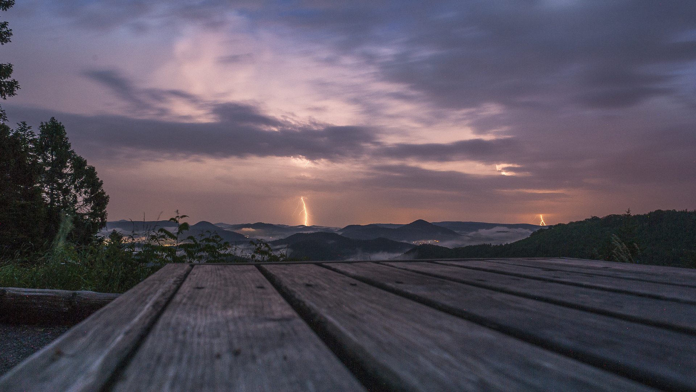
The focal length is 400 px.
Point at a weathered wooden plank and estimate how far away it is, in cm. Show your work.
Pixel: (232, 340)
Edge pixels: (149, 336), (349, 372)
Size in the image = sqrt((349 - 149)**2 + (372 - 336)**2) = 203 px
Real size ~ 14.5 cm
Distance = focal length * real size / size in the image = 400 * 14.5 / 203 = 28.6 cm
